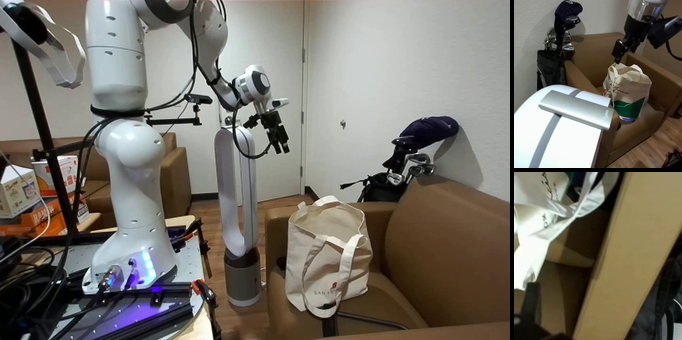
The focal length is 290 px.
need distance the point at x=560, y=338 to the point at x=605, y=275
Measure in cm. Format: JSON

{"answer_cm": 41.2}

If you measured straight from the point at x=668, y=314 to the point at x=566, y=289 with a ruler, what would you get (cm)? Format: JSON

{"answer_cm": 31.5}

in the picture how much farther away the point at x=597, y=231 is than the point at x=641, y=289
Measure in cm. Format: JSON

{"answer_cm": 24.2}

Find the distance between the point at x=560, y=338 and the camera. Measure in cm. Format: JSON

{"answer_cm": 9.6}

